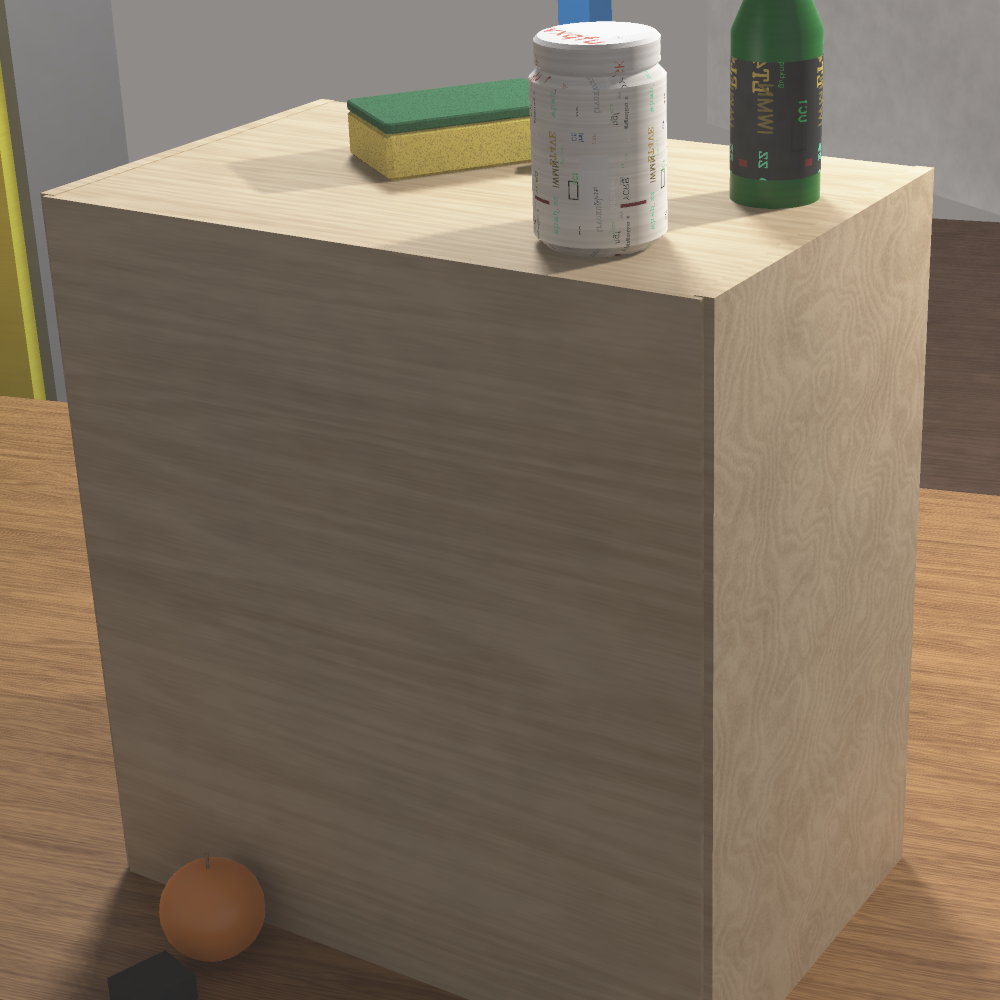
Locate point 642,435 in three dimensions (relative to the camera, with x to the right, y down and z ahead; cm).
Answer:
(6.8, -3.1, 98.2)

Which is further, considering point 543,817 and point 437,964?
point 437,964

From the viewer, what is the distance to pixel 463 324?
1018mm

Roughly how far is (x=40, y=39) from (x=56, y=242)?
118.3cm

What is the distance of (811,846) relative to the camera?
1171mm

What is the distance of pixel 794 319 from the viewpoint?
1.01 meters

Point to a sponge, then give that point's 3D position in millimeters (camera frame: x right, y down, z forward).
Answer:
[442, 129], at (-32, -207, 1151)

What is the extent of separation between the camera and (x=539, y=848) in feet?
3.67

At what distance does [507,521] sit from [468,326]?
0.10 meters

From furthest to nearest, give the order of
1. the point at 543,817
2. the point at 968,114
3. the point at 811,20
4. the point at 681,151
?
1. the point at 968,114
2. the point at 681,151
3. the point at 543,817
4. the point at 811,20

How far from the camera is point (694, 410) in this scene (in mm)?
960

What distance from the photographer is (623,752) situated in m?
1.06

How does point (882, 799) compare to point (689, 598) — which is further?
point (882, 799)

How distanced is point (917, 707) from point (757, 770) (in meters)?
0.43

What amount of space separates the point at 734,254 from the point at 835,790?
35.1cm

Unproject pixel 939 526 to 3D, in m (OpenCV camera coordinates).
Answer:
(0.376, 0.023, 1.765)

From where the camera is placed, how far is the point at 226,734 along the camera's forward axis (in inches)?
48.31

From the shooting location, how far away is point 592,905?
3.643ft
